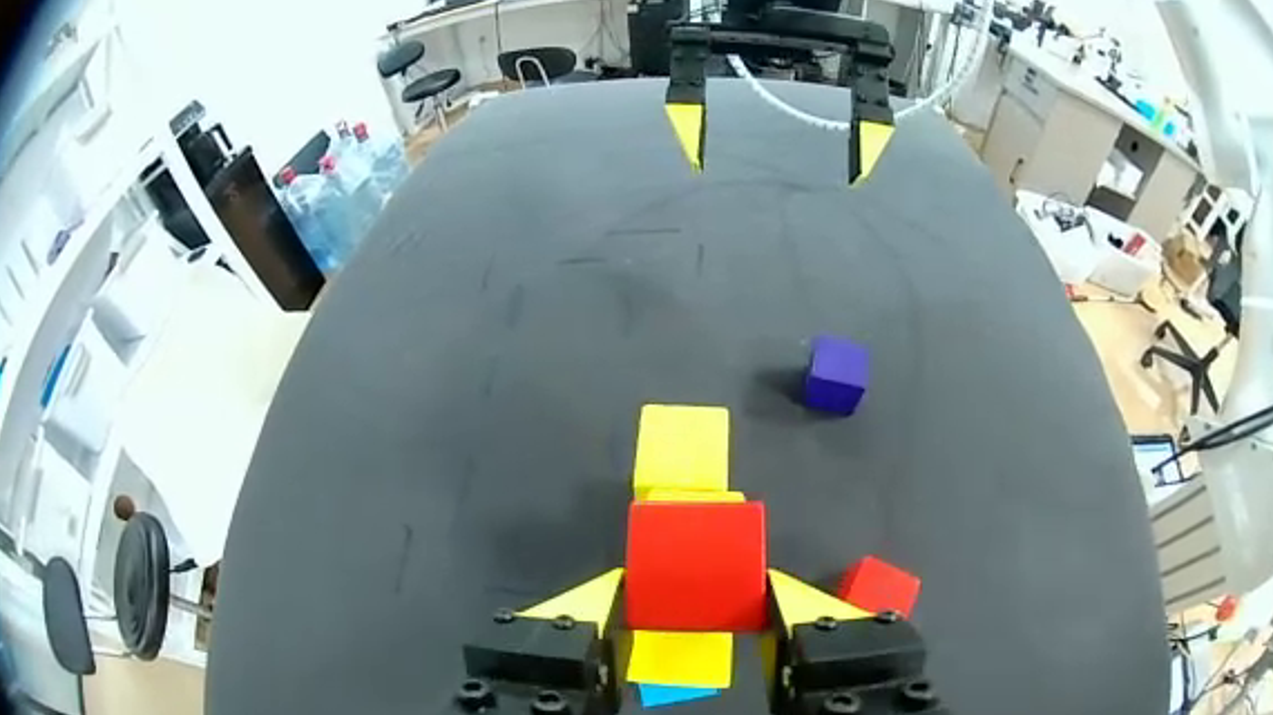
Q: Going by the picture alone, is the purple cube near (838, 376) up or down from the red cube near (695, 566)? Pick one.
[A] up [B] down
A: A
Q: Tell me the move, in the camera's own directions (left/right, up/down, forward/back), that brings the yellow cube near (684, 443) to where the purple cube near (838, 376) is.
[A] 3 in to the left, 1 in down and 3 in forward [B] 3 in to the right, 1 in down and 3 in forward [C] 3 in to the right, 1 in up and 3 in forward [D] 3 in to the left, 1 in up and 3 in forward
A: C
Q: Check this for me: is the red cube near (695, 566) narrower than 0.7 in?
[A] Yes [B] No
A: B
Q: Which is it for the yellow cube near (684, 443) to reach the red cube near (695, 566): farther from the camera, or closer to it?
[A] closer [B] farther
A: A
